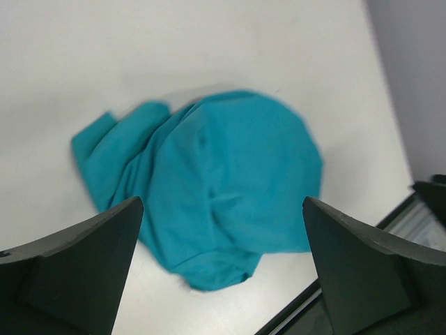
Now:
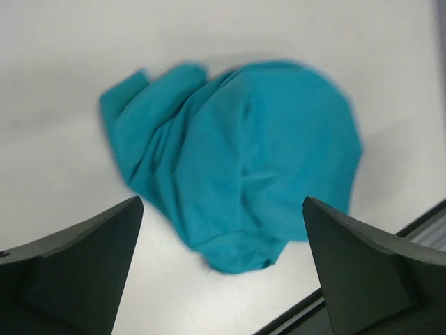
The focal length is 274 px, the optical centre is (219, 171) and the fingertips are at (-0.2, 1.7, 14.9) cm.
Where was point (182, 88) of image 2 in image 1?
[147, 125]
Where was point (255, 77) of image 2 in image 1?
[212, 109]
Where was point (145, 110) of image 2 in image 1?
[114, 148]
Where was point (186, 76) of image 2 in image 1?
[150, 113]
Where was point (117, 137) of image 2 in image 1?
[90, 175]
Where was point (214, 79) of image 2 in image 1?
[176, 113]
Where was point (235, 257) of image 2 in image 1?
[213, 275]
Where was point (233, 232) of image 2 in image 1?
[209, 250]
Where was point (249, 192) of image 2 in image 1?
[219, 212]
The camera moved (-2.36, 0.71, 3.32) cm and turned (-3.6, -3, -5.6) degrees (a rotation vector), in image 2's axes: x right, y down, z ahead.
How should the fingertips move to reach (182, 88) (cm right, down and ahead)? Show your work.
Match in image 1: (147, 125)
Lens distortion: small
With the camera's turn undone = (147, 125) rotated by (3.6, 3, 5.6) degrees = (167, 102)
Parallax in x = 167 - 182 = -15 px
Pixels from centre = 167 - 219 = -52 px
Depth = (focal length × move right - pixels from centre × move ahead) / parallax = (274 × (-2.36) - (-52) × 3.32) / (-15) = (-646.64 - (-172.64)) / (-15) = -474 / (-15) = 31.6 cm
Right of the camera = (x - centre x) × depth / focal length = (182 - 219) × 31.6 / 274 = -4.3 cm
Down from the camera = (y - centre y) × depth / focal length = (88 - 171) × 31.6 / 274 = -9.6 cm
Offset = (right, down, depth) - fingertips = (-4.3, -9.6, 31.6) - (-0.2, 1.7, 14.9) = (-4.1, -11.3, 16.7) cm
Between the fingers? no
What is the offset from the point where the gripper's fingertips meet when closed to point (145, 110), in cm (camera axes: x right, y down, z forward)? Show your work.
Match in image 1: (114, 148)
Lens distortion: small
With the camera's turn undone = (114, 148) rotated by (3.6, 3, 5.6) degrees = (133, 122)
Parallax in x = 133 - 145 = -12 px
Pixels from centre = 133 - 219 = -86 px
Depth = (focal length × move right - pixels from centre × move ahead) / parallax = (274 × (-2.36) - (-86) × 3.32) / (-12) = (-646.64 - (-285.52)) / (-12) = -361.12 / (-12) = 30.1 cm
Right of the camera = (x - centre x) × depth / focal length = (145 - 219) × 30.1 / 274 = -8.1 cm
Down from the camera = (y - centre y) × depth / focal length = (110 - 171) × 30.1 / 274 = -6.7 cm
Offset = (right, down, depth) - fingertips = (-8.1, -6.7, 30.1) - (-0.2, 1.7, 14.9) = (-7.9, -8.4, 15.2) cm
Between the fingers? no
